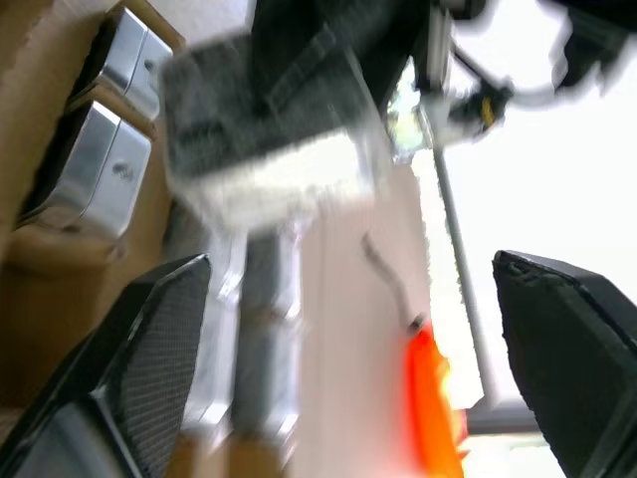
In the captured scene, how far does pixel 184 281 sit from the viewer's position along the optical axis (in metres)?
0.09

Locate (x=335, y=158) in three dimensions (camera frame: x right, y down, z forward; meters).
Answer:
(0.005, -0.020, 0.097)

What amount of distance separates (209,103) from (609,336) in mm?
93

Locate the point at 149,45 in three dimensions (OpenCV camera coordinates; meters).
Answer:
(-0.056, -0.066, 0.134)

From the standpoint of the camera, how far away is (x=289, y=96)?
92mm

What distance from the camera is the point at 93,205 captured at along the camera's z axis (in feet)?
0.34

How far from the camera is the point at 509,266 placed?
0.09 metres

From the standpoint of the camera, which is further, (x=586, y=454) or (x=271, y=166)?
(x=271, y=166)

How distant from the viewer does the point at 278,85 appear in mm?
91

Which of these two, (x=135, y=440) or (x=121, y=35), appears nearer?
(x=135, y=440)

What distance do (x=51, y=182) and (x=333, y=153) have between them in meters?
0.07

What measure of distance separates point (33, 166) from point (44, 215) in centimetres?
1.6

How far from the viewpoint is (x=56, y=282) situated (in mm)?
106

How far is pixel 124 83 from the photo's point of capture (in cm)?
12.1

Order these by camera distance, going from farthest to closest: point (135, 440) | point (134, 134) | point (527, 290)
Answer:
point (134, 134), point (527, 290), point (135, 440)

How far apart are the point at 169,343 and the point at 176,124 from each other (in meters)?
0.05

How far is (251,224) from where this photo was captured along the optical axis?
0.11m

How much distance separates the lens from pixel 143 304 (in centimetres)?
6.8

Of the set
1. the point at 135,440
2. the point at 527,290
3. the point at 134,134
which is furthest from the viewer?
the point at 134,134

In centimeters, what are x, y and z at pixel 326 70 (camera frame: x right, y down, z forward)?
(0.3, -3.9, 9.2)

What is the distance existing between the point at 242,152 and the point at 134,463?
0.210 ft

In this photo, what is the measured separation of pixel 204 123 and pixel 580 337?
0.290 ft

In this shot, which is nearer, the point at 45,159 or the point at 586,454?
the point at 586,454
